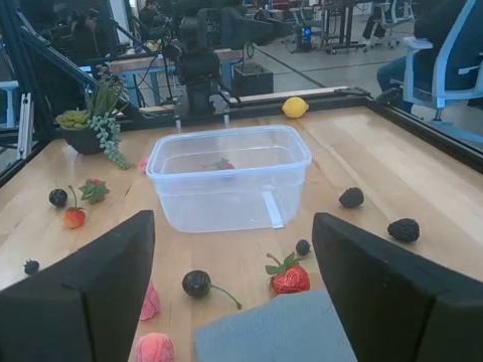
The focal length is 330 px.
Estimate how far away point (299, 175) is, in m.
0.317
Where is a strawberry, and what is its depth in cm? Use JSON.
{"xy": [289, 281], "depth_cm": 26.3}
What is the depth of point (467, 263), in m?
0.284
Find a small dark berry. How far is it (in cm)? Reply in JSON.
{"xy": [302, 247], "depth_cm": 32.0}
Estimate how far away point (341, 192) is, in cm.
41.5
